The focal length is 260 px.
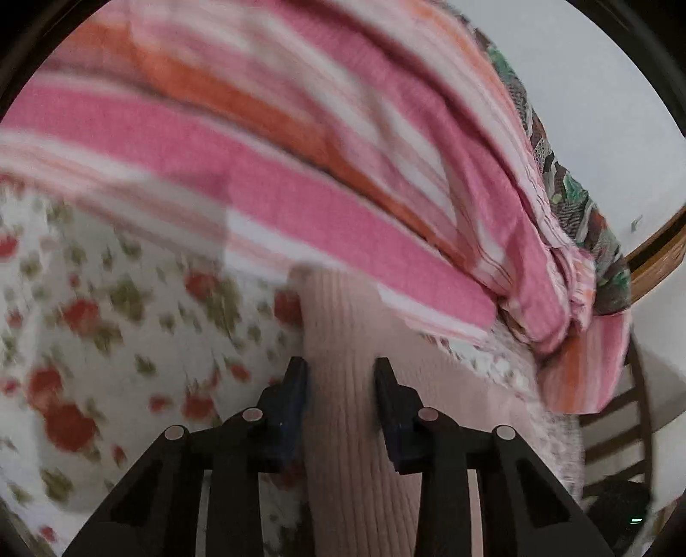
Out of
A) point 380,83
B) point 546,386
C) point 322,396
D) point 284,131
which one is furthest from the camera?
point 546,386

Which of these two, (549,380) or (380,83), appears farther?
(549,380)

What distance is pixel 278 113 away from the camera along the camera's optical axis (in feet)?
0.47

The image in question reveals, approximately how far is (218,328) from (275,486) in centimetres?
8.0

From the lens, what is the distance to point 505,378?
306 mm

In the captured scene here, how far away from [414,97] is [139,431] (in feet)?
0.80

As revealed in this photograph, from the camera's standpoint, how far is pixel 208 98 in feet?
0.42

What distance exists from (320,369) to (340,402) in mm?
18

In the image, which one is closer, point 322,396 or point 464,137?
point 322,396

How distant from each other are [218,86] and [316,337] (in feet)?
0.58

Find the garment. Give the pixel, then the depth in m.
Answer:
(343,428), 0.095 m

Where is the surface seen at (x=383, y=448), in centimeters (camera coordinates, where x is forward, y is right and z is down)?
(9.0, 1.7, 5.9)

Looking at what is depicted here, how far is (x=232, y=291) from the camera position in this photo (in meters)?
0.13

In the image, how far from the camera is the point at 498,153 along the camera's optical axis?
0.554 feet

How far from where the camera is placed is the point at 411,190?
202 millimetres

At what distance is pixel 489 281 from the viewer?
29.4 centimetres

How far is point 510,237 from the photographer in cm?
22.8

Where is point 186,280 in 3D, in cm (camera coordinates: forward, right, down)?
(11.8, -7.8, -0.9)
